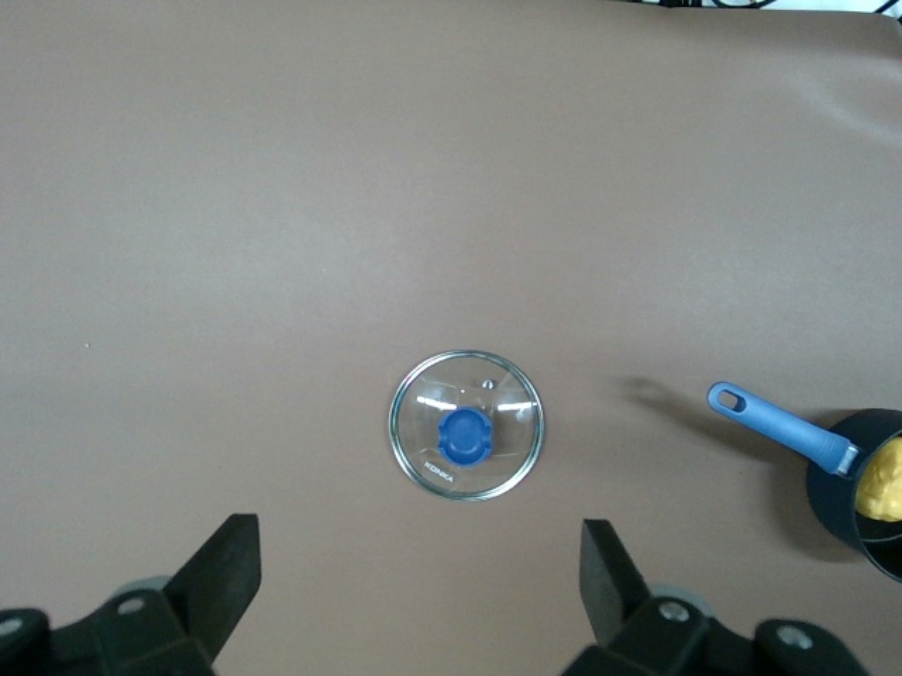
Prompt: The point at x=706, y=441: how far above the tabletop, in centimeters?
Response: It's 0.0 centimetres up.

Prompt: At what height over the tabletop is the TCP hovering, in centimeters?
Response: I'd estimate 45.0 centimetres.

